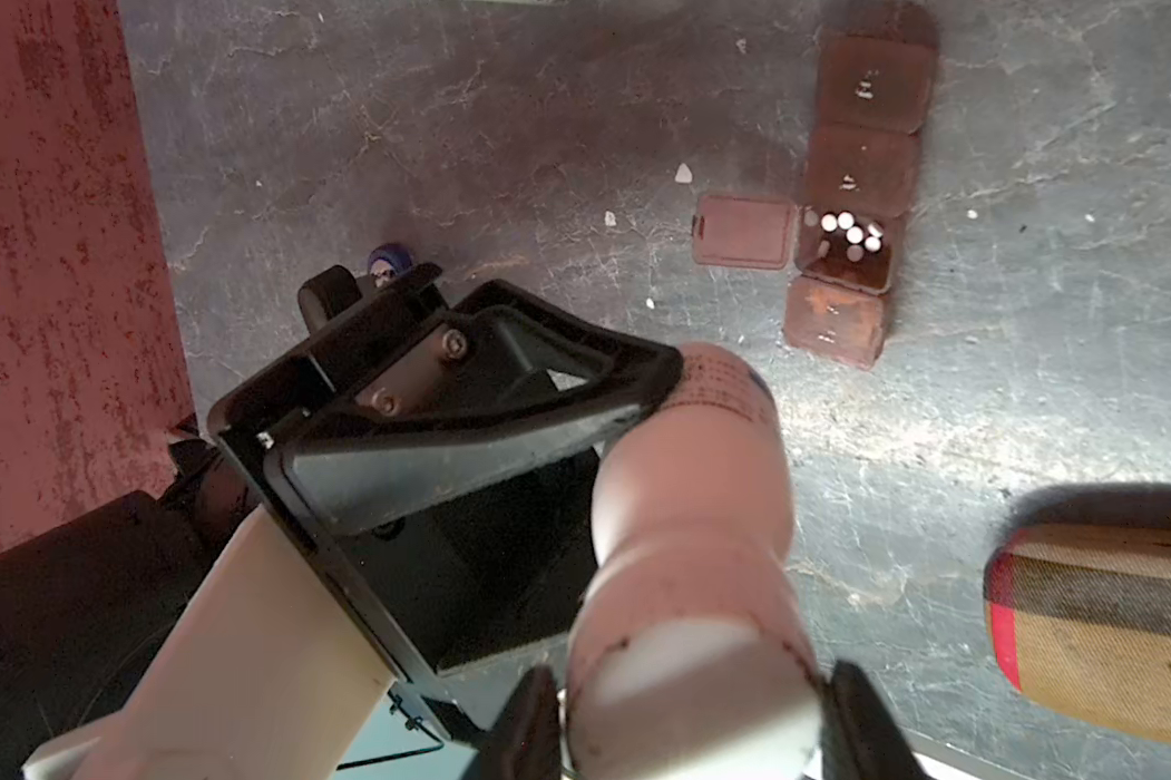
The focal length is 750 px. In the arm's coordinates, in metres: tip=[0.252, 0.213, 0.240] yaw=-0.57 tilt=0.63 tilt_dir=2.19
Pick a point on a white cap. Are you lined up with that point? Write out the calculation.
White cap: at (688, 713)
Where the gripper would land if lowered vertically: (671, 717)
Offset right in the picture ≈ 0.003 m
Offset up in the picture ≈ 0.004 m
Picture right, in the arm's axes = (cos(yaw), sin(yaw)) = (cos(-0.57), sin(-0.57)) = (0.842, -0.540)
Picture up, in the arm's axes = (-sin(yaw), cos(yaw)) = (0.540, 0.842)
Move = offset right × picture right + offset up × picture up = 0.003 × (0.842, -0.540) + 0.004 × (0.540, 0.842) = (0.005, 0.002) m
Goal = tip + move = (0.252, 0.213) + (0.005, 0.002) = (0.257, 0.215) m
Distance to move = √(0.005² + 0.002²) = 0.005 m
Lined up (within 0.02 m)? 0.005 < 0.02, so yes
